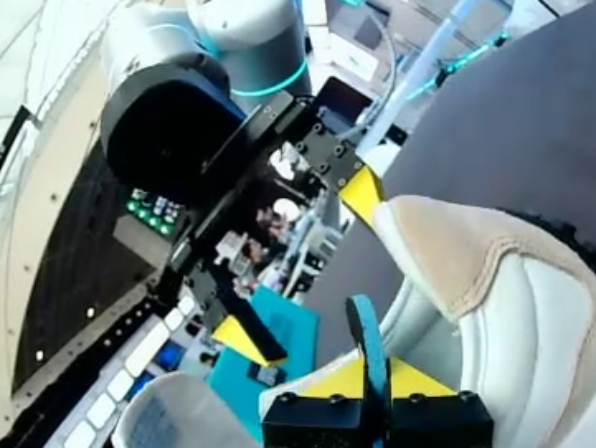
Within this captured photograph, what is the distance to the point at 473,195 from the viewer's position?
32.8 cm

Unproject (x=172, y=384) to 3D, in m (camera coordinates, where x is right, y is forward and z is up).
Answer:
(-0.056, 0.130, -0.065)

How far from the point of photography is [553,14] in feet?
3.85

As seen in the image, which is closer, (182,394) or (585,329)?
(585,329)

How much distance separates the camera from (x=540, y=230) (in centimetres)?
8.7

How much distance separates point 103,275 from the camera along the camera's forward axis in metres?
6.48

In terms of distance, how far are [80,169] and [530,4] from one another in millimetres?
6539

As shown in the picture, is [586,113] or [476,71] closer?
[586,113]

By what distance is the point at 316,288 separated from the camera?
3.001 feet

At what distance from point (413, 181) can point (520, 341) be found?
0.55 meters

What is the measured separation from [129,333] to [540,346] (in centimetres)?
781.0

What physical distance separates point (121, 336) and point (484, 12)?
8.09m

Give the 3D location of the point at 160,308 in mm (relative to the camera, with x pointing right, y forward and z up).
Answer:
(-3090, 7160, -1792)

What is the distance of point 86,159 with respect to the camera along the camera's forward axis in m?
5.36

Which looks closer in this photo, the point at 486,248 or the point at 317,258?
the point at 486,248

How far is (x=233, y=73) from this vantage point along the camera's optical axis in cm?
32.8

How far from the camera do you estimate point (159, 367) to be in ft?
20.41

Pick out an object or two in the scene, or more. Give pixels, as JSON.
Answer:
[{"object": "insole", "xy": [368, 326]}]
